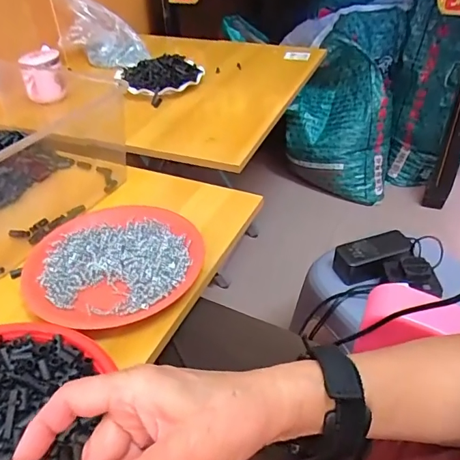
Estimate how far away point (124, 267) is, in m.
0.485
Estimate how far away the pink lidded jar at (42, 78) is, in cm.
88.2
